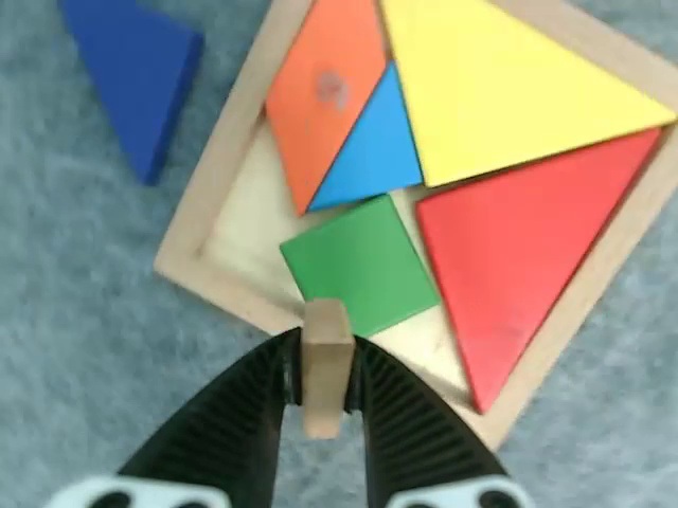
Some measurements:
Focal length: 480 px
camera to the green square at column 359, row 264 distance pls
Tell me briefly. 14.1 centimeters, roughly.
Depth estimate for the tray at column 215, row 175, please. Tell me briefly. Approximately 14.2 centimeters.
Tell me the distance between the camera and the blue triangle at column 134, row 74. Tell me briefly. Roughly 13.9 centimeters from the viewpoint.
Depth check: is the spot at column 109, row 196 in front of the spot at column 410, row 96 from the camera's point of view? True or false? false
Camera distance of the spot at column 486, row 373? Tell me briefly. 14.4 centimeters or so.
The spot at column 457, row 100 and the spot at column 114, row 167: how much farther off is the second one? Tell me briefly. Something like 2.3 centimeters.
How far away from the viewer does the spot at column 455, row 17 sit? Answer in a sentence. The spot at column 455, row 17 sits about 12.7 centimeters away.
